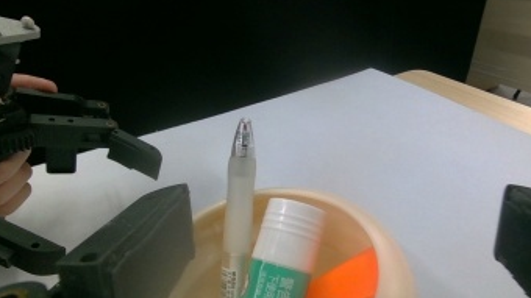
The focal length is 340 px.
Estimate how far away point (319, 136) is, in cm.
37.9
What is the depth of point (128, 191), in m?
0.326
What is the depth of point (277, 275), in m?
0.125
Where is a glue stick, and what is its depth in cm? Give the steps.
Pixel: (285, 251)
Edges: (249, 278), (305, 292)
Size in pixels = √((305 - 249)² + (292 - 278)²) = 58 px
True size ≈ 2.2 cm
Distance from the camera = focal length · true size / size in pixels = 340 · 2.2 / 58 = 12.9 cm
